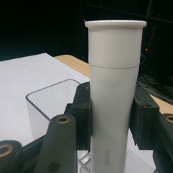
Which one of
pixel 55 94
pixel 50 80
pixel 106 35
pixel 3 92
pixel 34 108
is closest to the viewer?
pixel 106 35

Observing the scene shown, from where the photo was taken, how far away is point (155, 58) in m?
1.712

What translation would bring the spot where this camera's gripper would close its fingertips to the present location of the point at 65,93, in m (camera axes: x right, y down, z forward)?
(-0.040, 0.002, 0.087)

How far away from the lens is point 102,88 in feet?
0.252

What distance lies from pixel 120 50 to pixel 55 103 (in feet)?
0.455

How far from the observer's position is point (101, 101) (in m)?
0.080

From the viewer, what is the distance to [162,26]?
3.052 feet

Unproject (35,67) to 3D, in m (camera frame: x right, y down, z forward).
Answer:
(-0.144, -0.052, 0.450)

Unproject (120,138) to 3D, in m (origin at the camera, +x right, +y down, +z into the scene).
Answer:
(0.019, 0.029, 0.086)

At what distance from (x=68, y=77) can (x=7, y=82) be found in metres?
0.144

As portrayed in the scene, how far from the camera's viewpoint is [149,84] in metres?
1.680

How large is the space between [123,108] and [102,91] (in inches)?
0.57

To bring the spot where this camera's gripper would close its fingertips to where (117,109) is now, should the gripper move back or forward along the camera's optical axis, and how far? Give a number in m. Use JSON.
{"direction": "back", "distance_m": 0.033}

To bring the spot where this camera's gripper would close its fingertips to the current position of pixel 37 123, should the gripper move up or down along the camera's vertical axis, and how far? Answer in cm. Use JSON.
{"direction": "down", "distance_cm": 3.1}

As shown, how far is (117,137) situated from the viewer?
0.278 feet

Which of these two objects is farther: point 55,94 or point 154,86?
point 154,86

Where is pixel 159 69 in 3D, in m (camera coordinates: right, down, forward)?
(0.754, -0.174, 1.570)

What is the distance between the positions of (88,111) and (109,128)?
0.017 m

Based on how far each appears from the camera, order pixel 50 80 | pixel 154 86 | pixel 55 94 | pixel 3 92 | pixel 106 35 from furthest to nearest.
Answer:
pixel 154 86 > pixel 50 80 > pixel 3 92 > pixel 55 94 > pixel 106 35

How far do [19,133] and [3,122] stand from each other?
1.54 inches

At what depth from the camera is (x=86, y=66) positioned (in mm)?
529

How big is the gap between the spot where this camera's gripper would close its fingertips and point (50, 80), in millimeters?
302

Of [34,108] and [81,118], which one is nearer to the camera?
[81,118]

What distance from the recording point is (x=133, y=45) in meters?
0.070

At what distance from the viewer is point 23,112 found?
11.26 inches

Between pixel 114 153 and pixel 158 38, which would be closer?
pixel 114 153

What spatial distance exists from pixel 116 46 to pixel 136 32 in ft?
0.037
